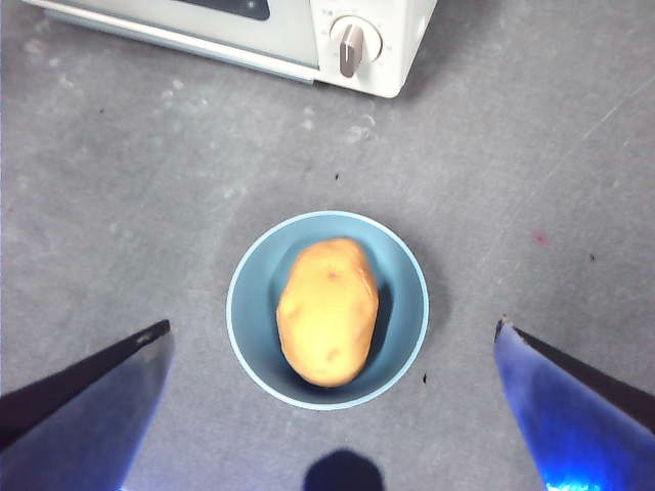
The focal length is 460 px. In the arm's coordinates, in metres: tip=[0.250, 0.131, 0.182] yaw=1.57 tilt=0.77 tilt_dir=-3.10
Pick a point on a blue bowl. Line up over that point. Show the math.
Blue bowl: pixel (250, 307)
Going straight down, the gripper lands at: (341, 384)
Offset right in the image: about -0.055 m
Offset up in the image: about 0.044 m
Image right, in the arm's axes = (cos(yaw), sin(yaw)) = (cos(1.57), sin(1.57)) = (0.001, 1.000)
Image up, in the arm's axes = (-sin(yaw), cos(yaw)) = (-1.000, 0.001)
Move = offset right * image right + offset up * image up = -0.055 * (0.001, 1.000) + 0.044 * (-1.000, 0.001) = (-0.044, -0.055) m
Target = tip + move = (0.250, 0.131) + (-0.044, -0.055) = (0.206, 0.076) m
Distance to move = sqrt((-0.044)^2 + (-0.055)^2) = 0.070 m
Lined up before moving (within 0.02 m)? 0.070 >= 0.02, so no
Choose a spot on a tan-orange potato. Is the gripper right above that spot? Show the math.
Tan-orange potato: pixel (329, 311)
Going straight down, the gripper lands at: (341, 384)
Offset right in the image: about -0.007 m
Offset up in the image: about 0.039 m
Image right, in the arm's axes = (cos(yaw), sin(yaw)) = (cos(1.57), sin(1.57)) = (0.001, 1.000)
Image up, in the arm's axes = (-sin(yaw), cos(yaw)) = (-1.000, 0.001)
Move = offset right * image right + offset up * image up = -0.007 * (0.001, 1.000) + 0.039 * (-1.000, 0.001) = (-0.039, -0.007) m
Target = tip + move = (0.250, 0.131) + (-0.039, -0.007) = (0.211, 0.124) m
Distance to move = sqrt((-0.039)^2 + (-0.007)^2) = 0.040 m
Lined up (within 0.02 m)? 0.040 >= 0.02, so no
